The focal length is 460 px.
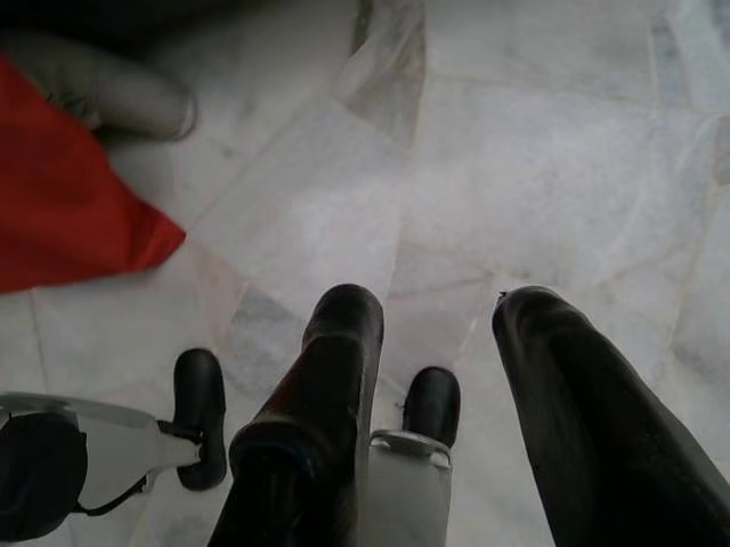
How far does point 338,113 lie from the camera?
2.238ft

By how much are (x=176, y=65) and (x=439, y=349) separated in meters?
0.615

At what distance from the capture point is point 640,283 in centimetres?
60.4

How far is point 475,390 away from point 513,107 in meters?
0.398

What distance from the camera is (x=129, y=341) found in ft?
2.232

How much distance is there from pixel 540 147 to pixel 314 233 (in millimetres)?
340

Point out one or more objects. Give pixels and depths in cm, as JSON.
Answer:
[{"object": "pillow", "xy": [69, 210], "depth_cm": 54.5}]

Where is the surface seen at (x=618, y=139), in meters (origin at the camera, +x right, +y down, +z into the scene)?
(0.352, -0.178, 0.625)

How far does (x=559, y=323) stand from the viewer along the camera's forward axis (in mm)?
81

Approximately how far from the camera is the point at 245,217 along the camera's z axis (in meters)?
0.680

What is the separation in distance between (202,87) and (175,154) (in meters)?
0.119

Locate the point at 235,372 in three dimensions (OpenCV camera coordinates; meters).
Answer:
(-0.183, 0.148, 0.660)

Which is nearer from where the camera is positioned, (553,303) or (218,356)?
(553,303)

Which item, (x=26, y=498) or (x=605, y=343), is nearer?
(x=605, y=343)

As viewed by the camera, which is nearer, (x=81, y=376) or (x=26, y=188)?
(x=26, y=188)

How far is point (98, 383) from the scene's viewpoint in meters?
0.680

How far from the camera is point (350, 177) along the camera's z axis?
66.7cm

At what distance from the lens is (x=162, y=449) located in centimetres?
49.1
